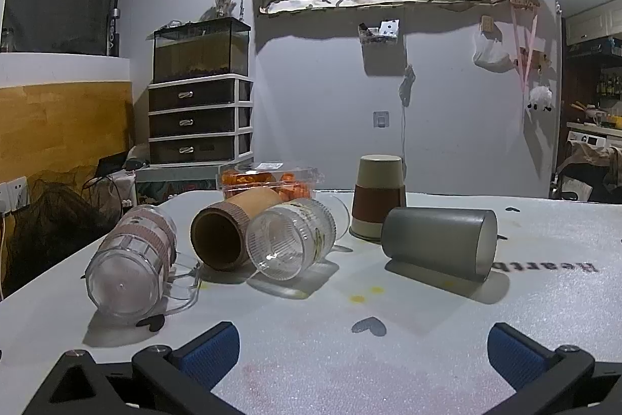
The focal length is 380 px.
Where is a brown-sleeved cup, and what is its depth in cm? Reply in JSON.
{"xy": [379, 185], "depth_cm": 47.6}
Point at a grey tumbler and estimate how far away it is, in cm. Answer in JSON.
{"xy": [452, 242], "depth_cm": 35.4}
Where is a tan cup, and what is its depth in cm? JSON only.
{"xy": [219, 225], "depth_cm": 39.3}
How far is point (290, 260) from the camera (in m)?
0.36
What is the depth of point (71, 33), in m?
0.91
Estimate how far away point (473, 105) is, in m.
1.22
